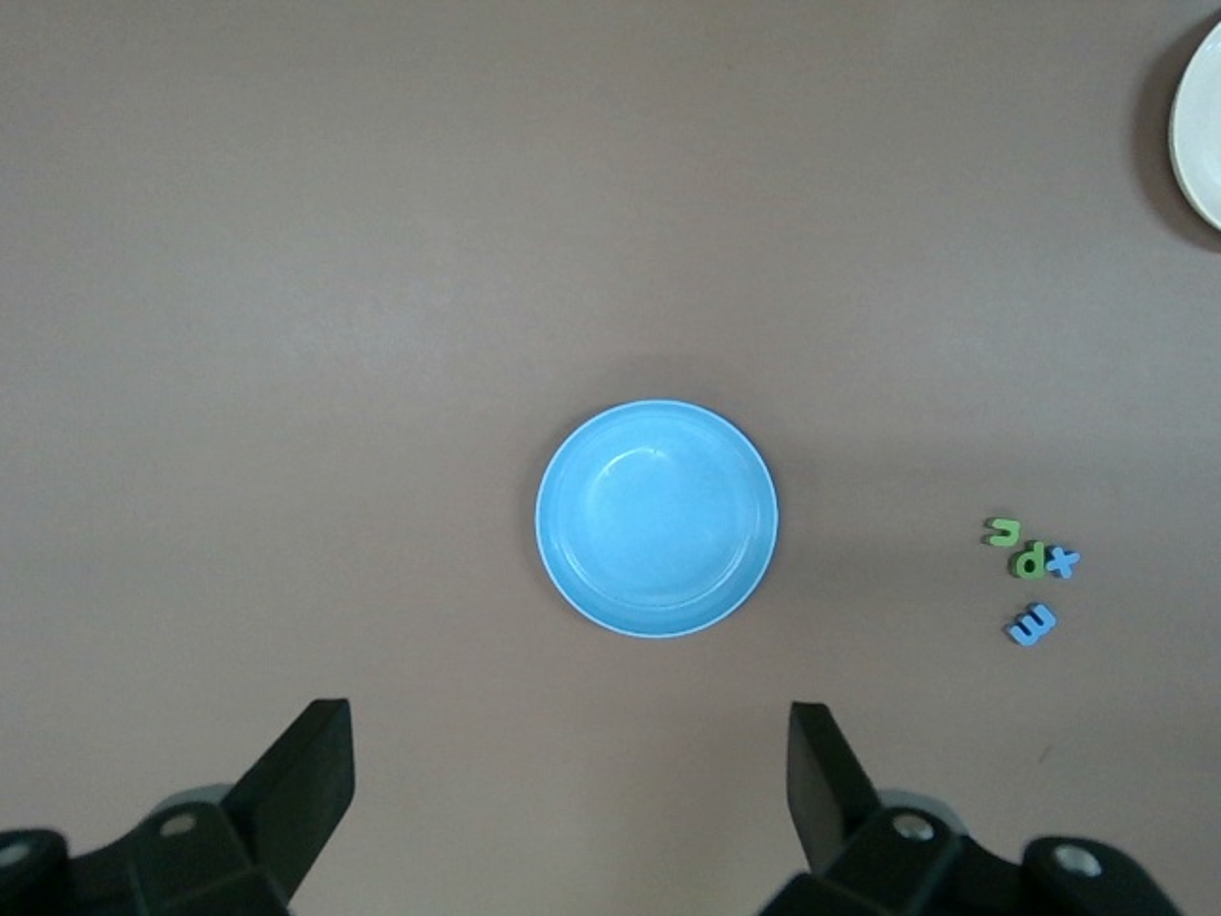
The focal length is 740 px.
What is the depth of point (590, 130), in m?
0.602
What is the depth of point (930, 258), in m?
0.614
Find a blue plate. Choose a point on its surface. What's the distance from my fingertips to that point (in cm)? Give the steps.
Where the fingertips would meet: pixel (570, 745), depth ~ 16.4 cm
Blue plate: pixel (659, 516), depth ~ 63.2 cm
Ahead = object depth - fingertip depth = 63.2 - 16.4 = 46.8 cm
Right of the fingertips ~ 4.7 cm
Down from the fingertips ~ -2.0 cm
Straight-line distance = sqrt(ahead**2 + right**2 + down**2) = sqrt(46.8**2 + 4.7**2 + (-2.0)**2) = 47.1 cm
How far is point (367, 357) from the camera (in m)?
0.621
